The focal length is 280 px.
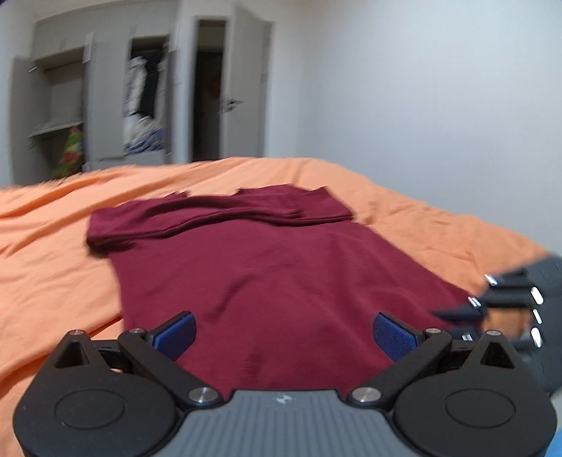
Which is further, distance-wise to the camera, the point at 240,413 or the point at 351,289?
the point at 351,289

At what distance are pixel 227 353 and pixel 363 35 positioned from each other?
94.34 inches

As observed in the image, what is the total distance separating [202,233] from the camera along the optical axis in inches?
14.75

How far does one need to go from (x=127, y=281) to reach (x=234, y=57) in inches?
96.95

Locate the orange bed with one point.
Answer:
(38, 256)

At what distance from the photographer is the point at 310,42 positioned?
2.507 metres

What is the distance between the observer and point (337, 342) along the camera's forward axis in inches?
8.27

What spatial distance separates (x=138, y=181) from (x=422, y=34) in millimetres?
1806

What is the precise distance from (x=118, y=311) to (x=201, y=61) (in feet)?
11.635

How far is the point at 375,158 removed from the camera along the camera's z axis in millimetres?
2019

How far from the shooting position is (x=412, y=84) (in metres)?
1.510

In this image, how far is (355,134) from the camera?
2.187m

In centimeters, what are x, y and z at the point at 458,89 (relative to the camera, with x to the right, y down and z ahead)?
(100.2, -80.8, 120.6)

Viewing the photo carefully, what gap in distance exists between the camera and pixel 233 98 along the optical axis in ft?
7.504

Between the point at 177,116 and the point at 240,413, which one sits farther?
the point at 177,116

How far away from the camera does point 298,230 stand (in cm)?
41.9

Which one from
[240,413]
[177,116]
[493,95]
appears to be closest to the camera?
[240,413]

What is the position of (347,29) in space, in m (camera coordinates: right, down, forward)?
(0.567, -1.745, 1.923)
